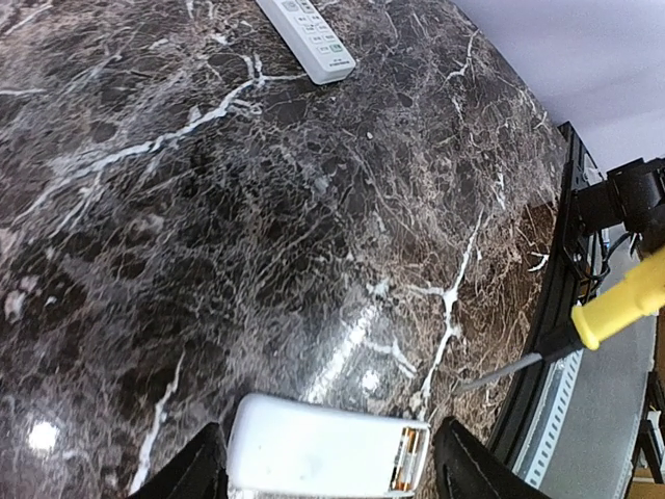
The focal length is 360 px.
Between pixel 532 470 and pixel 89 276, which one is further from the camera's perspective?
pixel 532 470

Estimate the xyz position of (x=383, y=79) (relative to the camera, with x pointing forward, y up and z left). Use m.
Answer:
(0.293, 0.154, -0.054)

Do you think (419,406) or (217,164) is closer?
(217,164)

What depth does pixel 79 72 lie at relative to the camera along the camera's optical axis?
0.571 feet

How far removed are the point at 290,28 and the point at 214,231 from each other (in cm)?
17.1

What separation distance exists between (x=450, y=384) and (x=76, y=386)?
249 millimetres

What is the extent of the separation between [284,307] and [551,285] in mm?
314

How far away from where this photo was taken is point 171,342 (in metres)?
0.172

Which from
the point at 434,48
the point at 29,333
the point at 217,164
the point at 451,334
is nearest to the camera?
the point at 29,333

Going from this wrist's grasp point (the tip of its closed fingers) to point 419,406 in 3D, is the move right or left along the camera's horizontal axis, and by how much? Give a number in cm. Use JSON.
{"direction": "right", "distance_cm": 6.6}

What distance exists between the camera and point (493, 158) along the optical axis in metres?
0.343

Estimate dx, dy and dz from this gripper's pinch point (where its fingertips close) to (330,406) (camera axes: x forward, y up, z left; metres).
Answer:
(0.111, -0.041, -0.002)

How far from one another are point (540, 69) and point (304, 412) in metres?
0.613

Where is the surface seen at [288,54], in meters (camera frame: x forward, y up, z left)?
(0.251, 0.154, 0.028)

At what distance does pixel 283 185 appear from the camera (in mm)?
223

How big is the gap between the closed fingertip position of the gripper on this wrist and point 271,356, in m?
0.107

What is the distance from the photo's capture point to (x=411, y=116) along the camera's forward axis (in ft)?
0.973

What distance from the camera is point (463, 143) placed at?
323 millimetres

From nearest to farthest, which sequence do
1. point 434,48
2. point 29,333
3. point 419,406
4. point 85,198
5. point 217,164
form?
point 29,333
point 85,198
point 217,164
point 419,406
point 434,48

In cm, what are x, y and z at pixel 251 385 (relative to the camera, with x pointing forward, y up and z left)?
(18.6, -7.4, 4.0)

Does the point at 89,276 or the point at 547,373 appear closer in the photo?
the point at 89,276

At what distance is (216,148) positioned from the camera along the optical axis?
8.19 inches

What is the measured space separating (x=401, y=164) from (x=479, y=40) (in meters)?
0.321

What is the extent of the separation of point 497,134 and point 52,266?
42.6 cm

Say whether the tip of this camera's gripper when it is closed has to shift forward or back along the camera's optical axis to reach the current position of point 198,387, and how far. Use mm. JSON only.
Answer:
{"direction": "forward", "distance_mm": 80}

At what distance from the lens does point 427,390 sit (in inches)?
9.35

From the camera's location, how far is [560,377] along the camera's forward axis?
31.7cm
